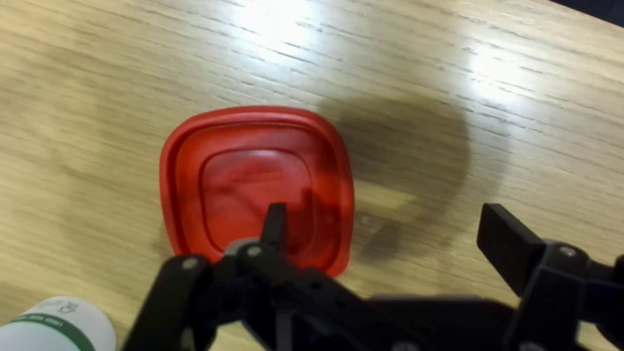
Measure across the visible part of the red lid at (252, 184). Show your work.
Actual span ≈ 11.4 cm
Edges: (159, 173), (353, 196)
Span in pixels = √((353 - 159)² + (196 - 173)²) = 195 px
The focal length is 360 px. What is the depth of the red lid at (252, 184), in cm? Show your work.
Depth = focal length · actual span / span in pixels = 360 · 11.4 / 195 = 21.0 cm
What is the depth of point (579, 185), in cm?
20.6
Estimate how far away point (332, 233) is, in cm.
22.0
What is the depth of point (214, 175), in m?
0.21
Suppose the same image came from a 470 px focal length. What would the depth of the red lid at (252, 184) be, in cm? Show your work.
Depth = focal length · actual span / span in pixels = 470 · 11.4 / 195 = 27.5 cm
